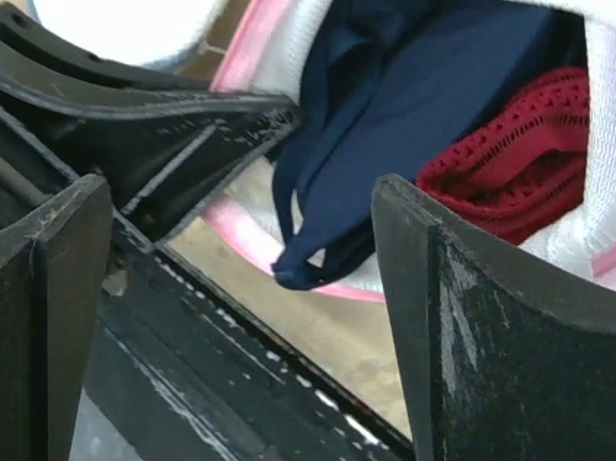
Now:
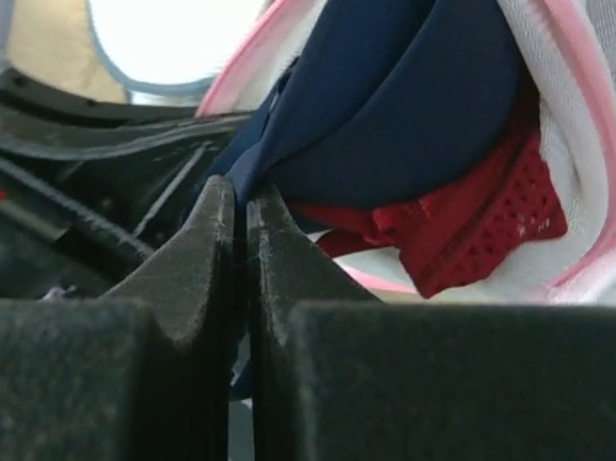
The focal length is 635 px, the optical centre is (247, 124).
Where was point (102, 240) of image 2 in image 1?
hidden
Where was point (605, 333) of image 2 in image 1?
on the gripper
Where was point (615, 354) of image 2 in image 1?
on the gripper
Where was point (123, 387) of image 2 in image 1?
on the gripper
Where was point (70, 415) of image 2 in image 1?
on the gripper
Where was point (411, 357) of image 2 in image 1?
on the gripper
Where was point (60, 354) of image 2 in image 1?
on the gripper
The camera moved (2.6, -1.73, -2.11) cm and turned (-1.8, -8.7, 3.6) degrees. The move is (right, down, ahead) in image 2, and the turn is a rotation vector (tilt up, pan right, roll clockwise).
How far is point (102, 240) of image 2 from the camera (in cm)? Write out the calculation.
Match in image 1: hidden, so can't triangulate
Estimated depth ≈ 26.0 cm
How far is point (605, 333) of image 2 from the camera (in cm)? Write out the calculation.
Match in image 1: it moves with the camera, so can't triangulate
Estimated depth ≈ 3.3 cm
